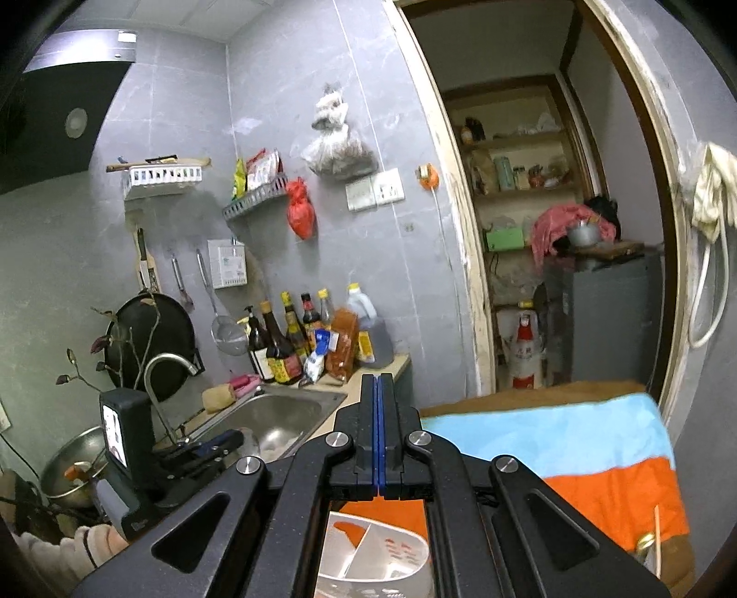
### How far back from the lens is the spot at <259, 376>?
Its depth is about 35.8 inches.

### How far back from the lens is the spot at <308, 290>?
Its depth is about 37.8 inches.

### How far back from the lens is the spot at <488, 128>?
Its depth is about 62.3 inches.

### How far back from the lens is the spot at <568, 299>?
Its depth is about 37.8 inches.

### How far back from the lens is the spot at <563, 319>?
Its depth is about 42.6 inches.

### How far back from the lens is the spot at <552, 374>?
Its depth is about 56.1 inches.

